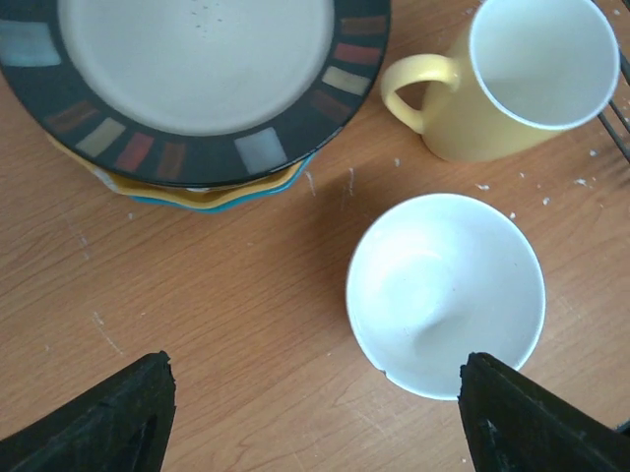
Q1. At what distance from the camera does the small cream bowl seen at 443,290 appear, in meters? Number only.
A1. 0.275

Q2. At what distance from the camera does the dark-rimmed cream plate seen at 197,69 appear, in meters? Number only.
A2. 0.229

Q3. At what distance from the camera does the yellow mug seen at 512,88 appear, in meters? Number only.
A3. 0.260

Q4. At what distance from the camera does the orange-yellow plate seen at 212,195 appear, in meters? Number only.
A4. 0.226

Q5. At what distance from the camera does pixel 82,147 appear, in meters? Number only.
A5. 0.202

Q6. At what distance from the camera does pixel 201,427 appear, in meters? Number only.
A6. 0.261

